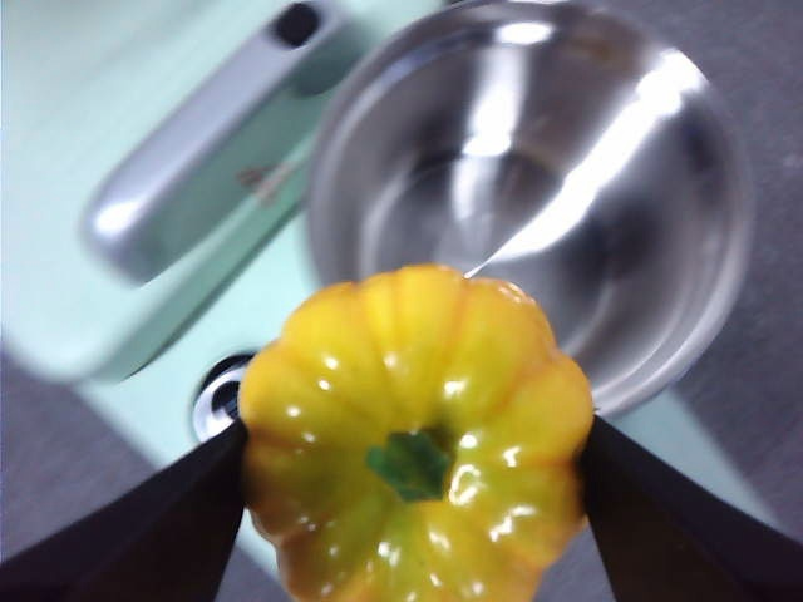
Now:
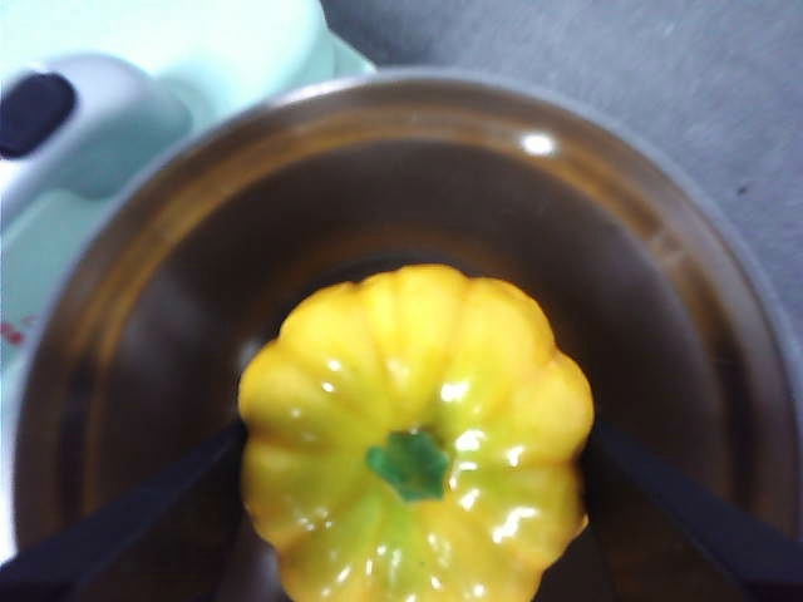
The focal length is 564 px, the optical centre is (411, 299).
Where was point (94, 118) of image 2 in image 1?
[325, 35]
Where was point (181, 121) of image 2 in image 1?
[357, 51]
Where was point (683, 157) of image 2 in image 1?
hidden
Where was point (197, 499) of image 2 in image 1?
on the gripper
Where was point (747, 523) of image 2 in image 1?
on the gripper
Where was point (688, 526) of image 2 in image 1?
on the gripper
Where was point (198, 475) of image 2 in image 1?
on the gripper
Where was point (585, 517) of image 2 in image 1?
on the gripper
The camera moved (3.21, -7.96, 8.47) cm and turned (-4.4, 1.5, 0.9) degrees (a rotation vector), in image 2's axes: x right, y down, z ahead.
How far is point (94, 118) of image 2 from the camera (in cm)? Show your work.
Same point in image 1: (325, 35)
Lens distortion: small
With the camera's turn undone = (325, 35) rotated by (4.4, -1.5, -0.9) degrees = (301, -20)
Disparity in x = 301 - 94 = 207 px
Pixels from centre = 301 - 411 = -110 px
Depth = (focal length × move right - pixels from centre × move ahead) / disparity = (564 × 3.21 - (-110) × 8.47) / 207 = (1810.44 - (-931.7)) / 207 = 2742.14 / 207 = 13.2 cm
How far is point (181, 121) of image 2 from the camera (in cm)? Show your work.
Same point in image 1: (357, 51)
Lens distortion: small
With the camera's turn undone = (357, 51) rotated by (4.4, -1.5, -0.9) degrees = (335, -2)
Disparity in x = 335 - 181 = 154 px
Pixels from centre = 335 - 411 = -76 px
Depth = (focal length × move right - pixels from centre × move ahead) / disparity = (564 × 3.21 - (-76) × 8.47) / 154 = (1810.44 - (-643.72)) / 154 = 2454.16 / 154 = 15.9 cm
